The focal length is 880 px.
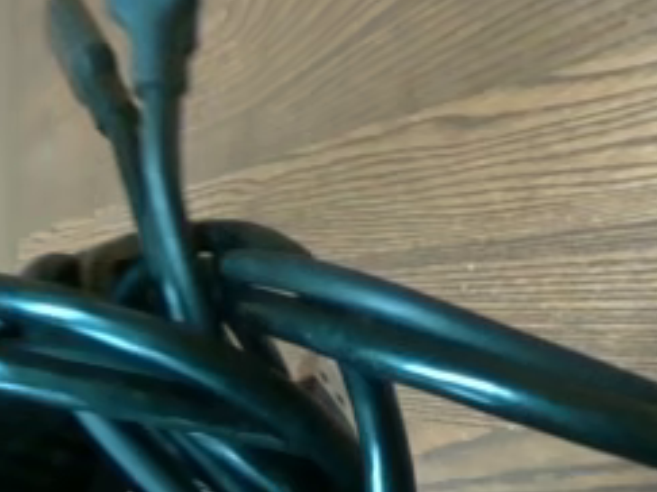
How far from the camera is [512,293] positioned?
41.0cm

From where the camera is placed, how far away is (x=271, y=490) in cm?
10.0

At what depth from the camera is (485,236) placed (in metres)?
0.425

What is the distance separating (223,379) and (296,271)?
1.4 cm

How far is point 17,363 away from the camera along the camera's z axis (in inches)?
4.05

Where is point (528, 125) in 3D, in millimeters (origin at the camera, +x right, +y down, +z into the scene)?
(94, -56, 405)

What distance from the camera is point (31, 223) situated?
0.960 metres

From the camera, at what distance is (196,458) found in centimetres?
10.3

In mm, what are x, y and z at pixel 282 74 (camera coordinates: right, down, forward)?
(-28, -111, 578)

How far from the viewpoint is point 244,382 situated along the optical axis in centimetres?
9.4

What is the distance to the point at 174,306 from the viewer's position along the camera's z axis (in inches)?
3.88

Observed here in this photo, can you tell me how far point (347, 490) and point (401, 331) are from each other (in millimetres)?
23

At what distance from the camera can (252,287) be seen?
9.5cm

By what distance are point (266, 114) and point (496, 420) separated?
27.3 cm

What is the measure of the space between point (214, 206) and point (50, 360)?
542 millimetres

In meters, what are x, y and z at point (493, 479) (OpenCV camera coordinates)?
(0.080, 0.112, 0.413)
